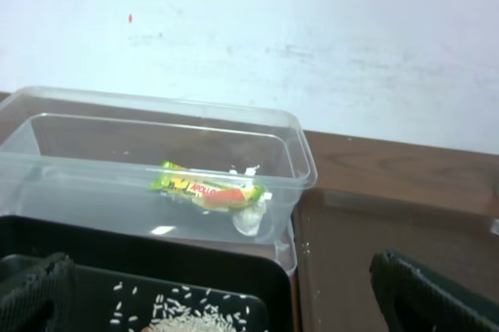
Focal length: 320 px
What direction, left or right, puts the gripper in line with the brown tray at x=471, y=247?
right
Robot, how far forward along the gripper's pointing direction is the brown tray from your fingertips? Measure in inches.
8.5 inches
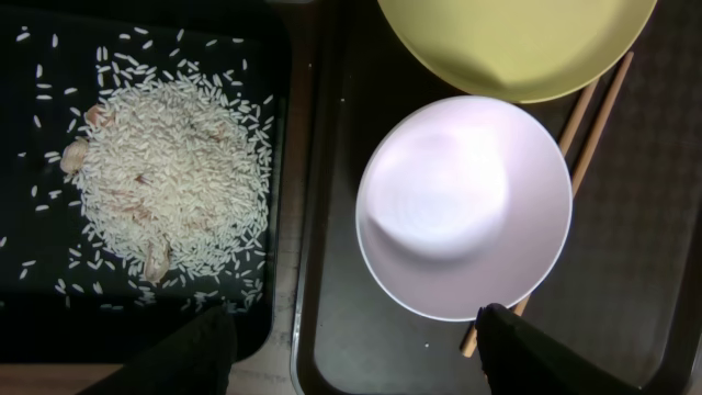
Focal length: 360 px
What direction, left or right, puts the gripper in line with the white bowl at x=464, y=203?
right
Robot, how far forward along the gripper's pointing direction is the white bowl from your fingertips? Measure in inches.
5.4 inches
